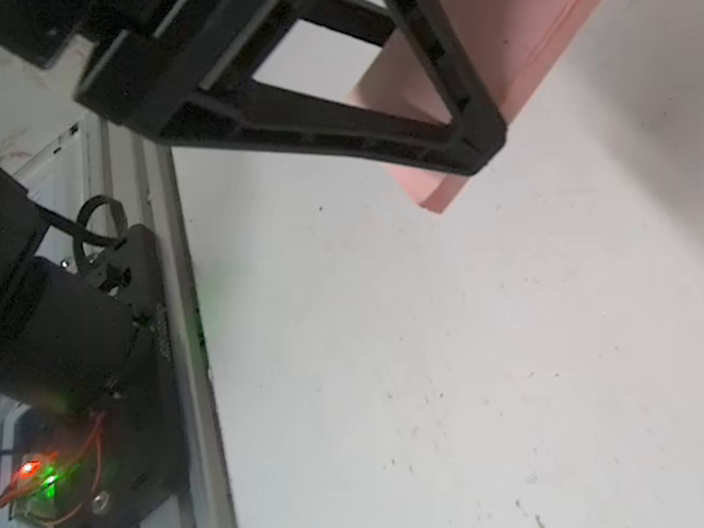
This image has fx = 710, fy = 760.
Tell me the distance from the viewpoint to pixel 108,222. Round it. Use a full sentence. The estimated depth of pixel 108,222 from the camera is 53 cm.
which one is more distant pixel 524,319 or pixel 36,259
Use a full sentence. From the camera's viewpoint, the farther of pixel 524,319 and pixel 36,259 is pixel 36,259.
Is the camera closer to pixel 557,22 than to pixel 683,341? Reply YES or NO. YES.
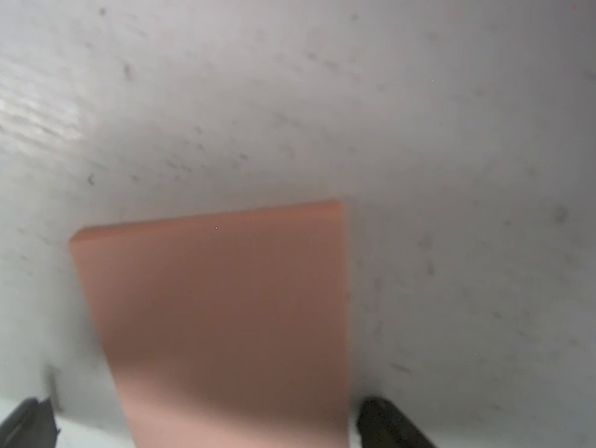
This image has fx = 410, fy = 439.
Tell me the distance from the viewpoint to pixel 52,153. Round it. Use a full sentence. The estimated depth of pixel 52,153 from the camera is 6 cm.
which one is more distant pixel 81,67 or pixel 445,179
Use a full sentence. From the camera's viewpoint, the farther of pixel 81,67 and pixel 445,179 is pixel 445,179.
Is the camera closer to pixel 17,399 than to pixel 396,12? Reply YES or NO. NO.
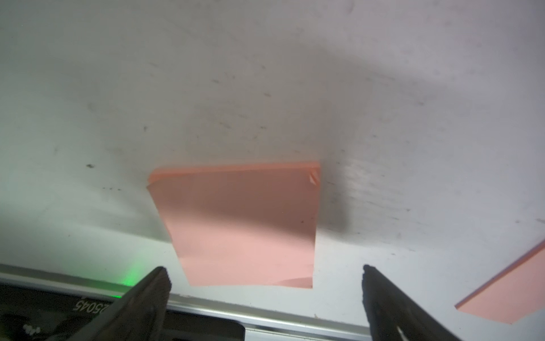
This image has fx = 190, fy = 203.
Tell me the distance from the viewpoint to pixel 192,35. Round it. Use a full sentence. The estimated depth of pixel 192,35 from the camera is 7 cm.
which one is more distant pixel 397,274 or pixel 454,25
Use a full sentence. From the camera's viewpoint, the farther of pixel 397,274 and pixel 454,25 is pixel 397,274.
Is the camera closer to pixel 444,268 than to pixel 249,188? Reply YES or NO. NO.
